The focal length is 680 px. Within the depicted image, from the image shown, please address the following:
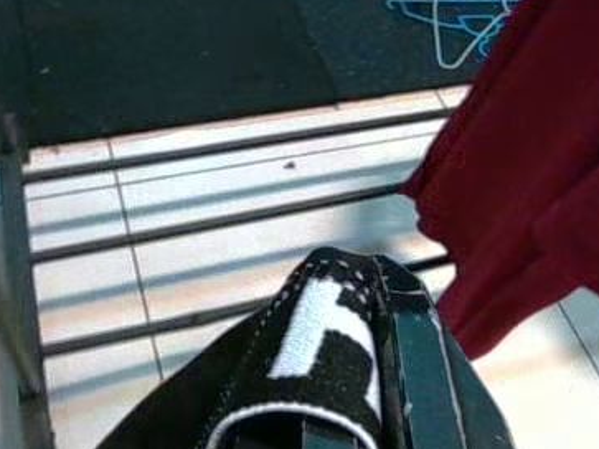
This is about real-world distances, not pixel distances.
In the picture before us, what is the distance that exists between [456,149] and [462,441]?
1.791ft

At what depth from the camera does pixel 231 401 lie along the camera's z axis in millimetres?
66

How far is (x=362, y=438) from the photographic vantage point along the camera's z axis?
0.211ft

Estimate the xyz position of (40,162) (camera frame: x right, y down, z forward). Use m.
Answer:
(-0.334, -0.081, 0.869)

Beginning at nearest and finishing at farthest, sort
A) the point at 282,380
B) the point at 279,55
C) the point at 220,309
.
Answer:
the point at 282,380 < the point at 220,309 < the point at 279,55

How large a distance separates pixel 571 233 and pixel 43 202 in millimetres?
634

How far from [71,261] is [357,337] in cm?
77.7

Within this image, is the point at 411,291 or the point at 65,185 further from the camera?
the point at 65,185

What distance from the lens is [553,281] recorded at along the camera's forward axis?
0.50 metres

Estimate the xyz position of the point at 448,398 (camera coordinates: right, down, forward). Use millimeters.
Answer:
(16, 18, 71)

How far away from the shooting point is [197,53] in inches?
39.63

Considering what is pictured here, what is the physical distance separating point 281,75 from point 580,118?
62.1cm

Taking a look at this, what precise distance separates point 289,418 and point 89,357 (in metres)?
0.73

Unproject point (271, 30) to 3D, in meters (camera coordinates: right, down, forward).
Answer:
(-0.045, -0.310, 1.060)

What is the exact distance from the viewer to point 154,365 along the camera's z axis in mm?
752

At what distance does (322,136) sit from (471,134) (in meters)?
0.42

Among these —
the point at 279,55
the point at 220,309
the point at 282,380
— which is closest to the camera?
the point at 282,380

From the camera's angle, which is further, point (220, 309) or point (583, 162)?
point (220, 309)

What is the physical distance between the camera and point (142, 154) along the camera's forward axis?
2.943 feet

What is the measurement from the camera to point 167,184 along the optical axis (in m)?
0.88

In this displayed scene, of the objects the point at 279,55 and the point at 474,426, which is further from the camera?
the point at 279,55

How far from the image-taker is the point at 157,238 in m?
0.72

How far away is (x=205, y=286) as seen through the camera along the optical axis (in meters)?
0.81
